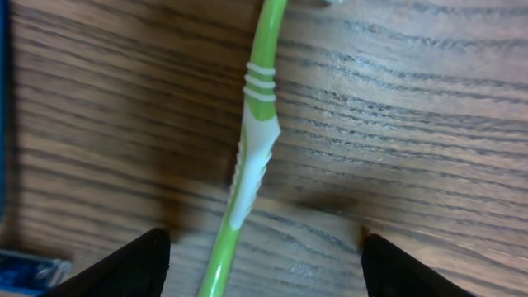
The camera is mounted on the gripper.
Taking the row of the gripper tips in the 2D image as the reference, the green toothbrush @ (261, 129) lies above it.
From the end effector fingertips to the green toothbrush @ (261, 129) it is 1.7 inches.
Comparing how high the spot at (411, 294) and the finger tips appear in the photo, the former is lower.
